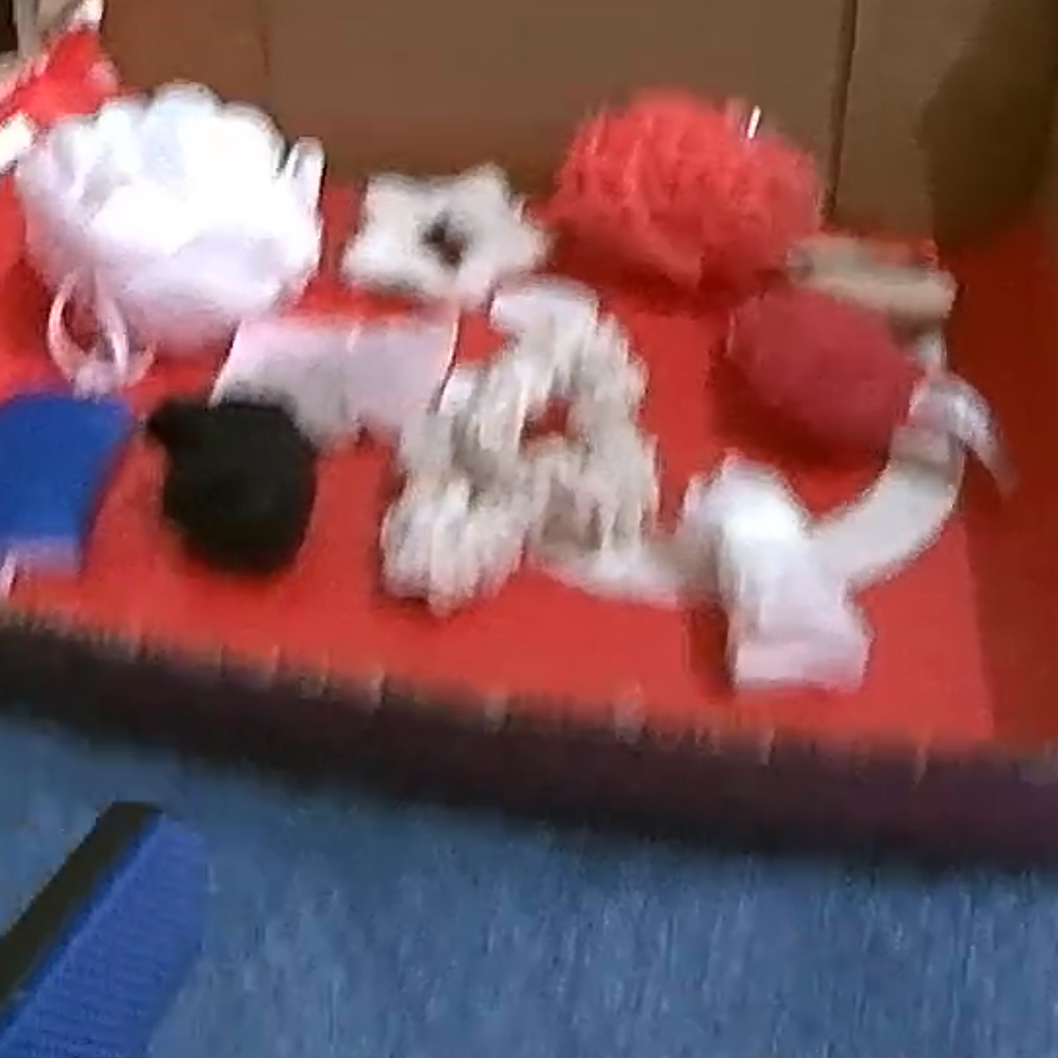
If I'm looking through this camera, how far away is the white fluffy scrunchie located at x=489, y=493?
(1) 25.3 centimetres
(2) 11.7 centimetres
1
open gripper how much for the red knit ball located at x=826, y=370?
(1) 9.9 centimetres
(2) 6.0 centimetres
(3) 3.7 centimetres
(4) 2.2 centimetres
3
